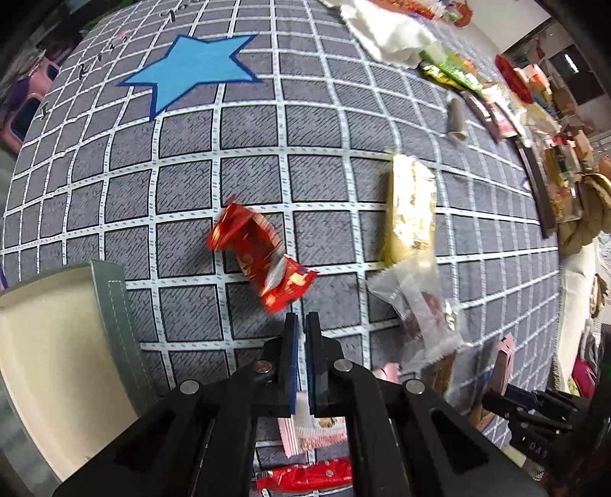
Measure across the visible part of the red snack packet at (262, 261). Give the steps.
Physical size ≈ 5.6 cm
Edge pixels: (220, 217), (298, 299)
Size in the image = √((298 - 220)² + (299 - 217)²) = 113 px
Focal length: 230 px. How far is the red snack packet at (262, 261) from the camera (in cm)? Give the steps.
Depth = focal length × physical size / size in the image = 230 × 5.6 / 113 = 11.4 cm
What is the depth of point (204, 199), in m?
0.109
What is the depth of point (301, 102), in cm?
12.2
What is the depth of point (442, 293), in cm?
13.4
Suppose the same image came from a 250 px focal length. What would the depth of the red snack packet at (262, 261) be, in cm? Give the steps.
Depth = focal length × physical size / size in the image = 250 × 5.6 / 113 = 12.4 cm
